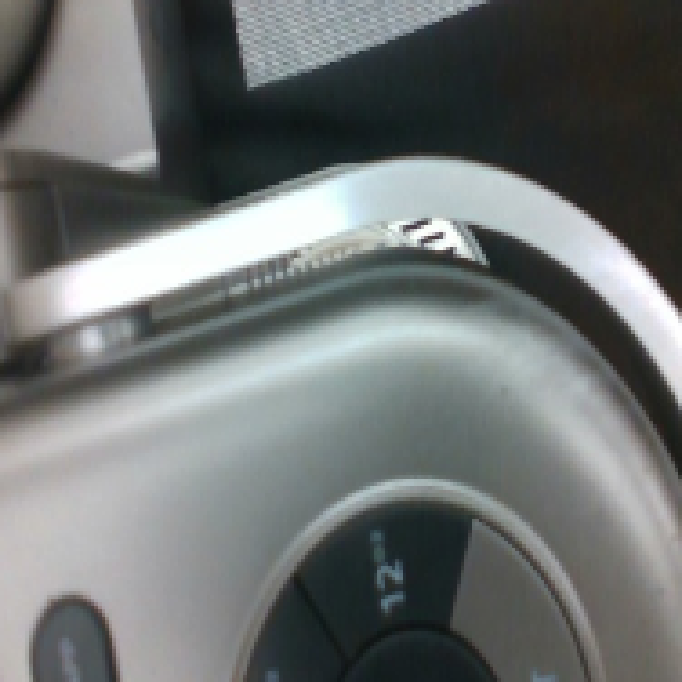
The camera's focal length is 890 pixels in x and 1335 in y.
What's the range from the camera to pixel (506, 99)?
Roughly 438 mm from the viewpoint.
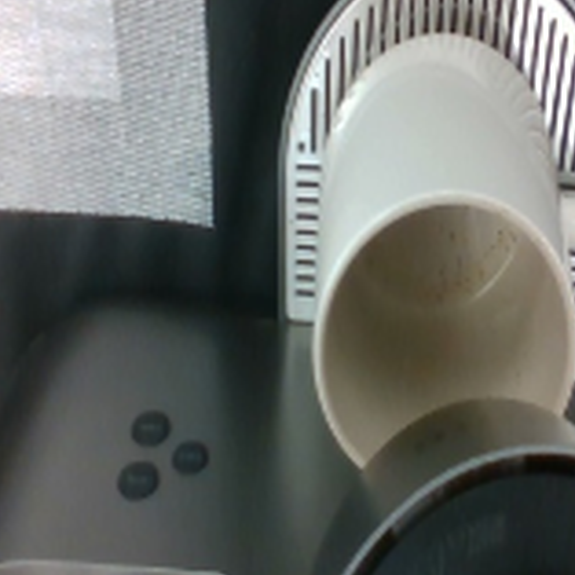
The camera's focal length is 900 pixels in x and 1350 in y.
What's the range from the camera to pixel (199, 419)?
Roughly 392 mm from the viewpoint.
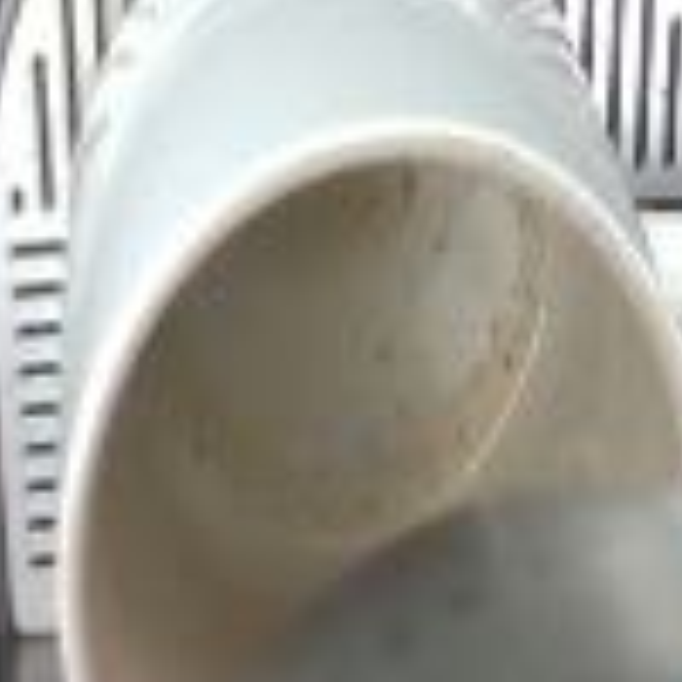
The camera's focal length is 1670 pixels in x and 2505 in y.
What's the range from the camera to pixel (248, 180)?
Roughly 224 mm from the viewpoint.
